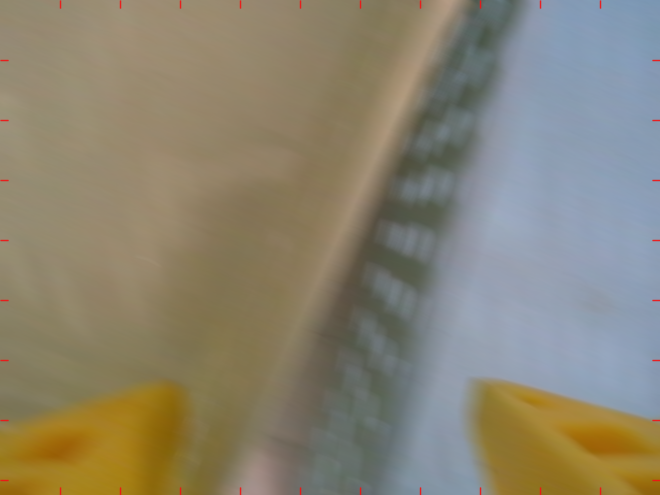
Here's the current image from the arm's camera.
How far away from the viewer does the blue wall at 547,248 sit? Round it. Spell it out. sixteen centimetres
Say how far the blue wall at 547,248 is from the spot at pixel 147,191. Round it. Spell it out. fifteen centimetres
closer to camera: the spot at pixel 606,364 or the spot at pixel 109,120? the spot at pixel 109,120
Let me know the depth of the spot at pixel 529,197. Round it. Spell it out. sixteen centimetres
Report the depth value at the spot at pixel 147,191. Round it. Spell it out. fourteen centimetres
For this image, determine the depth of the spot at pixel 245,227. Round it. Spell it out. fifteen centimetres
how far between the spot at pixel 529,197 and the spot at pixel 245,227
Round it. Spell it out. eleven centimetres
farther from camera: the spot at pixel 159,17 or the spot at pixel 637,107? the spot at pixel 637,107
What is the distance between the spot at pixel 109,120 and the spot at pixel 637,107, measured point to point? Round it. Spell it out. twenty centimetres
